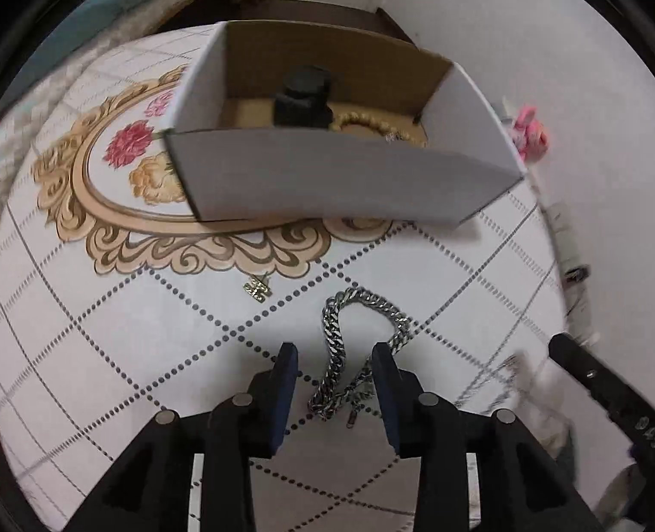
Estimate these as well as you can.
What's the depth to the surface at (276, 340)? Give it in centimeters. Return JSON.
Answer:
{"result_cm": 12.4}
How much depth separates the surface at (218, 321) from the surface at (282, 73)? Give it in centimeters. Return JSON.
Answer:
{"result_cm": 3.1}
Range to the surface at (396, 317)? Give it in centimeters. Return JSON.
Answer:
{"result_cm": 14.1}
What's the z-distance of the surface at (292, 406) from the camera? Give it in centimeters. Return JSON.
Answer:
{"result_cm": 11.6}
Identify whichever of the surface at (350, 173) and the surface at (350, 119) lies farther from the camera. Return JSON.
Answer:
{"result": "surface at (350, 119)"}
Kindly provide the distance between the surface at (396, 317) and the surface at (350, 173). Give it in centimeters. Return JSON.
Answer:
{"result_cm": 8.1}
